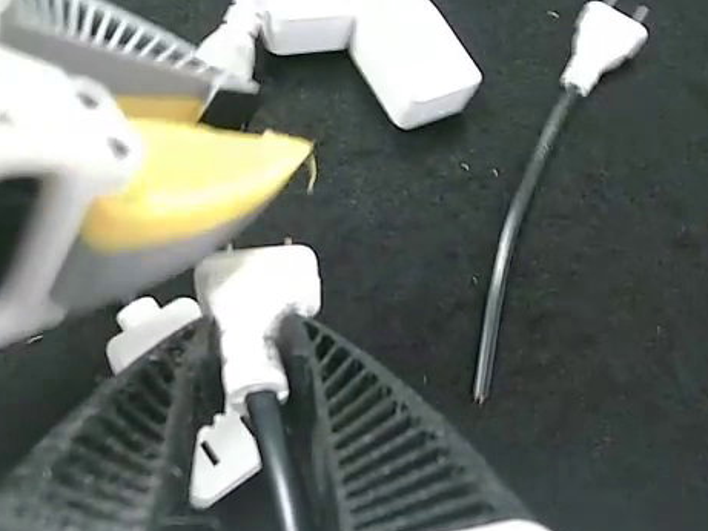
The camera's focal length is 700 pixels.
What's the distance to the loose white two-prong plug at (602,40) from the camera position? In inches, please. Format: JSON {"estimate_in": 10.6}
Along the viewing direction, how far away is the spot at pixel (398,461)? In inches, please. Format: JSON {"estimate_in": 3.7}
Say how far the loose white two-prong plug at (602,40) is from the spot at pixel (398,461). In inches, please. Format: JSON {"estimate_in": 8.9}
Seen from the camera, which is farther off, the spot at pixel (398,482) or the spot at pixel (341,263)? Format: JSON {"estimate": "spot at pixel (341,263)"}
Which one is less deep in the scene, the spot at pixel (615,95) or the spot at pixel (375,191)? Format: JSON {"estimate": "spot at pixel (375,191)"}
